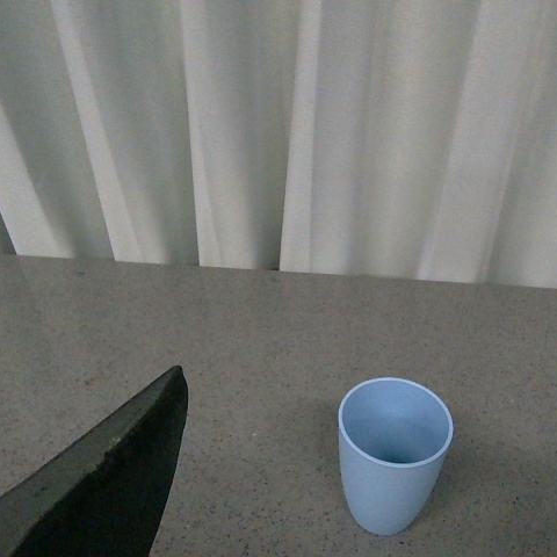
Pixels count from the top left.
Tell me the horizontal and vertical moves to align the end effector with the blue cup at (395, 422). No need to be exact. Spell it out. Right: forty-three millimetres / down: two hundred thirteen millimetres.
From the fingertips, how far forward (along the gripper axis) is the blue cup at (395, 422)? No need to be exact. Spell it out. One hundred ninety millimetres.
